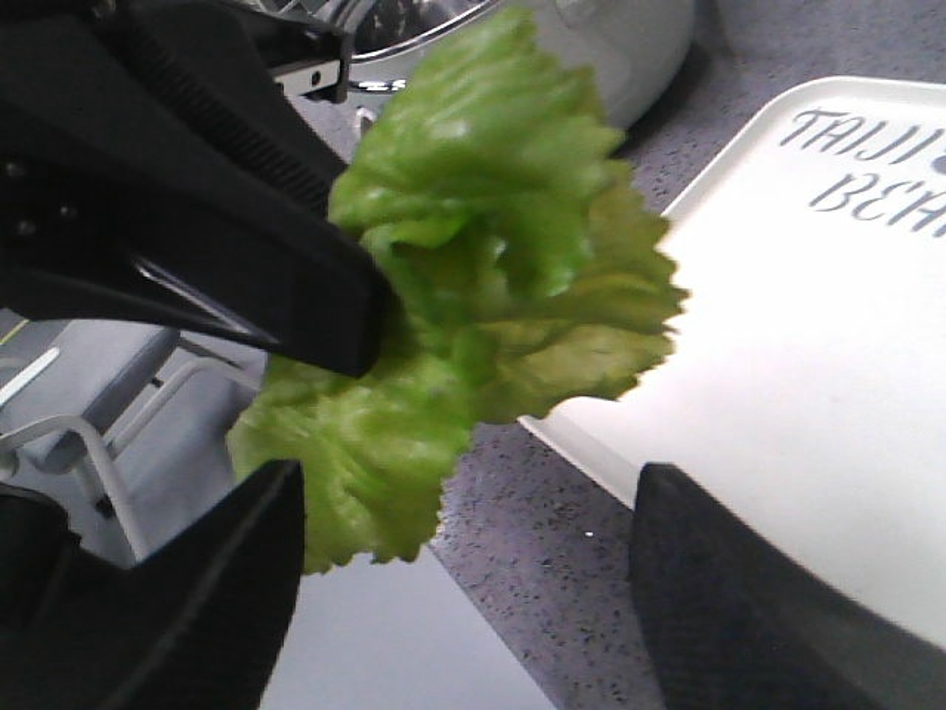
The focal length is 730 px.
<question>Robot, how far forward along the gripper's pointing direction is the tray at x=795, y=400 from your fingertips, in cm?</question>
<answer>About 17.2 cm</answer>
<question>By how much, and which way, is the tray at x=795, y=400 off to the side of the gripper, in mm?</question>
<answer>Right by 137 mm</answer>
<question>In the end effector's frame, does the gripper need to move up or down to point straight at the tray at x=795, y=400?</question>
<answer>Down</answer>
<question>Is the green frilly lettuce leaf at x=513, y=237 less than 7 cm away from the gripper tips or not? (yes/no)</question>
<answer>Yes</answer>
